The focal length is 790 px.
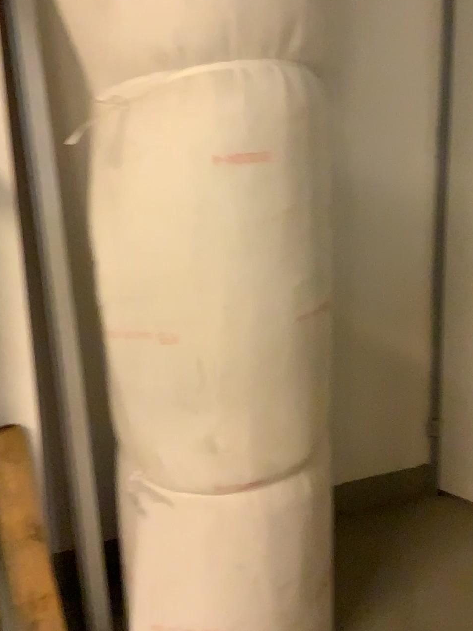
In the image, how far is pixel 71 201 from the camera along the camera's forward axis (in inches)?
84.9

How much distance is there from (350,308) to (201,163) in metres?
1.16

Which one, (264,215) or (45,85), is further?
(45,85)

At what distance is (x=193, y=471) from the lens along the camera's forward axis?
5.88ft

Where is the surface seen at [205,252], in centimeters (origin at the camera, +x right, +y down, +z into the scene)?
(-6, -13, 162)

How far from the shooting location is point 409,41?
2424 millimetres

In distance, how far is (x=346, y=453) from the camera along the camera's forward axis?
2.79 m

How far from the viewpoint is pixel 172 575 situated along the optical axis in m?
1.88

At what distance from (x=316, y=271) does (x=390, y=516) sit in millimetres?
1303

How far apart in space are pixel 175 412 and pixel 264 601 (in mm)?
549

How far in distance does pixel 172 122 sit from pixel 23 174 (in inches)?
24.9

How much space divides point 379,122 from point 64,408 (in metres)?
1.29

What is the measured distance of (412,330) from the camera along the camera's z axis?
274 centimetres

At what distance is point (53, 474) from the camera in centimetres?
216

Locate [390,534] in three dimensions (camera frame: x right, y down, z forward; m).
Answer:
(0.51, 0.73, 2.67)

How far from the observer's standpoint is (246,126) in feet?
5.17

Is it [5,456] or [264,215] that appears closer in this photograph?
[264,215]

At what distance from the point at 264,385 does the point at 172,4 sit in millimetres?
825

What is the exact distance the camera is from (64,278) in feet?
7.32

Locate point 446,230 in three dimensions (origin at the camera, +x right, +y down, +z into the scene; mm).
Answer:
(684, -277, 2566)
